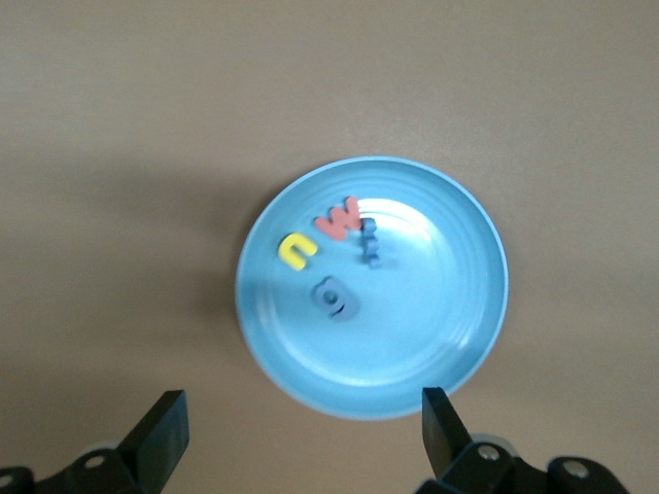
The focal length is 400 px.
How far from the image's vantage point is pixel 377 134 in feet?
0.959

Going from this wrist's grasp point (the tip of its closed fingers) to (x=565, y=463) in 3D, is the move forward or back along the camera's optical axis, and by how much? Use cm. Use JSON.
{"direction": "back", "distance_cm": 6.6}

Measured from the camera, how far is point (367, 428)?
0.333 meters

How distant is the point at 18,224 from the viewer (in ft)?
0.977

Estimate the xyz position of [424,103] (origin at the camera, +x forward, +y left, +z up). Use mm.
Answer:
(289, -67, 106)

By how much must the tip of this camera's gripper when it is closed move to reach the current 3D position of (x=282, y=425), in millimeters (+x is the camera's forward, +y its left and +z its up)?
(167, 30, -88)

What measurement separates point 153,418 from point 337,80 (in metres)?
0.244

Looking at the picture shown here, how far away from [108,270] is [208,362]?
0.106 m

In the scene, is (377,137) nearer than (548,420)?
Yes

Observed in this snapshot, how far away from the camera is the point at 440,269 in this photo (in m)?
0.306

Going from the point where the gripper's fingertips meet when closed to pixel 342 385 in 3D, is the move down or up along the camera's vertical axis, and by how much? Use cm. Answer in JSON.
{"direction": "down", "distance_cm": 4.8}

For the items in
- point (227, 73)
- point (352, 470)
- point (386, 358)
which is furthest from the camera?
point (352, 470)

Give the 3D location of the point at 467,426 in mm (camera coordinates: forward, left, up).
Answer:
(333, -114, -150)

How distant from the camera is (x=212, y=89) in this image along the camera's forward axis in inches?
11.17

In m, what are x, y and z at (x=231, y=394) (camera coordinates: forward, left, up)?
(0.326, 0.083, -0.120)

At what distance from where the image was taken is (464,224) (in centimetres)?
29.4

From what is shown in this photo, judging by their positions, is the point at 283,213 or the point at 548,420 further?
the point at 548,420

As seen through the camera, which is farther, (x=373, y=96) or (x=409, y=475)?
(x=409, y=475)

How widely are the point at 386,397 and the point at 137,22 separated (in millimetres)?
329

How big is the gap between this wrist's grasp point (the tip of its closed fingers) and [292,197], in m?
0.154

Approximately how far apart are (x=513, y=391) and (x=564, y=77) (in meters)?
0.247

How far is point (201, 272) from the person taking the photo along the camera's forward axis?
12.09 inches

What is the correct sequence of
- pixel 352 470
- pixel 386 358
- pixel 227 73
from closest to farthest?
pixel 227 73 → pixel 386 358 → pixel 352 470

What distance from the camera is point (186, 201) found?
0.297 m

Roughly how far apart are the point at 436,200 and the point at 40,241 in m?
0.300

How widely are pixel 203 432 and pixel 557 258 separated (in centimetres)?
32.0

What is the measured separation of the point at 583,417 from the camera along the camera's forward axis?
0.334m
